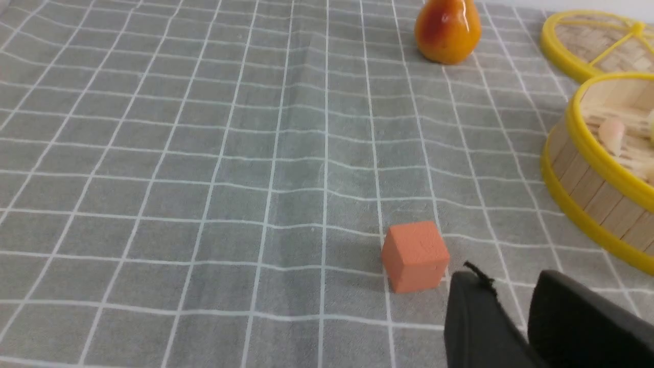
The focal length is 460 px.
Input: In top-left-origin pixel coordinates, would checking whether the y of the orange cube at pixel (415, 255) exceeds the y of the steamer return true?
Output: yes
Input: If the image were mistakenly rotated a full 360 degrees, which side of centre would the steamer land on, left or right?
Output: right
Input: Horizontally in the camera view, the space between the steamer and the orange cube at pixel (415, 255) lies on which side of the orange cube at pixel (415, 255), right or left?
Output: right
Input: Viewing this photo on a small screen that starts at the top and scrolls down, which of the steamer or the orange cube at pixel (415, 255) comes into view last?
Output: the orange cube
